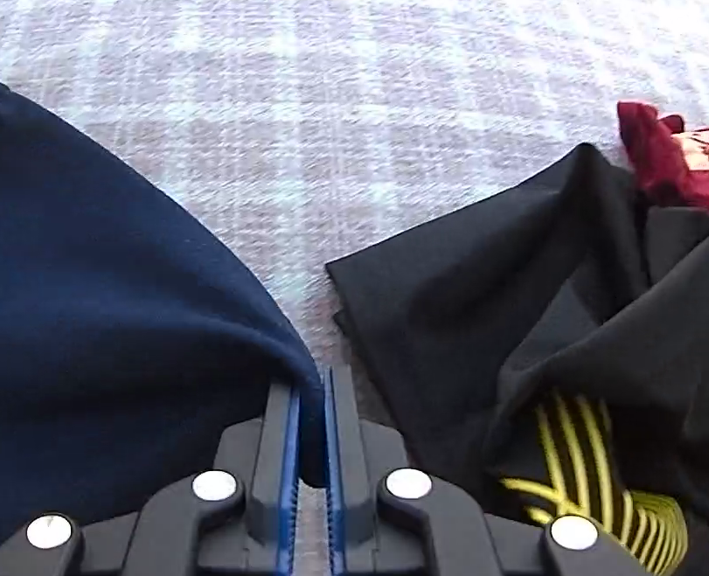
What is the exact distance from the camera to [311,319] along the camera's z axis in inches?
6.91

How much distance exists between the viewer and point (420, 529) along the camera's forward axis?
0.073 meters

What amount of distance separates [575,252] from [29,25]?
25.4 centimetres

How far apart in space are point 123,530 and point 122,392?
0.255 feet

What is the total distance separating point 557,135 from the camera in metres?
0.218

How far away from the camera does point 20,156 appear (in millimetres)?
158

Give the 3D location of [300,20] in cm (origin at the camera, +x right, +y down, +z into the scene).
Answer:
(-2.2, -11.6, 21.2)

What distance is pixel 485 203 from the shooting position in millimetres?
194

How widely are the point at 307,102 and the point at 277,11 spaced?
0.053m

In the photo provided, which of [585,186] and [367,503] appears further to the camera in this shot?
[585,186]

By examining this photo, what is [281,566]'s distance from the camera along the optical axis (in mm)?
69

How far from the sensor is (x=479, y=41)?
22.8 cm

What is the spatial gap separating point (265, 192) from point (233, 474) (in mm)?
117

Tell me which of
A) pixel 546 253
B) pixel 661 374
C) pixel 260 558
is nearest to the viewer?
pixel 260 558

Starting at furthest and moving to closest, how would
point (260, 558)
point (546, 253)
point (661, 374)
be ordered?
point (546, 253)
point (661, 374)
point (260, 558)

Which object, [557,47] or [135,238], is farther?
[557,47]

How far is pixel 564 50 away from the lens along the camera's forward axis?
0.784ft

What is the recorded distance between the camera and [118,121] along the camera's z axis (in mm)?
182

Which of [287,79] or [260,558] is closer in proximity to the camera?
[260,558]

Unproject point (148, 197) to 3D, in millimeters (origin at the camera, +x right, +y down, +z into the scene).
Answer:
(-61, -26, 149)

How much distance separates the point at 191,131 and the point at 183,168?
1.6 cm

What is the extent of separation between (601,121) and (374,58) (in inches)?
4.38

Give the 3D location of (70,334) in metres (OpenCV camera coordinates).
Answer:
(-0.080, 0.014, 0.137)
